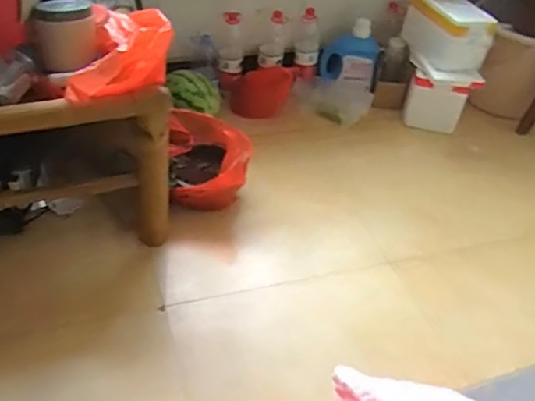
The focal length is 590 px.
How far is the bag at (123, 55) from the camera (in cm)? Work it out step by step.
Opposite edges: (68, 80), (165, 79)
Real span ≈ 21.0 cm
Apparent span = sqrt((165 - 68)^2 + (80 - 79)^2) = 97 px
Depth = focal length * real span / apparent span = 590 * 21.0 / 97 = 127.7 cm
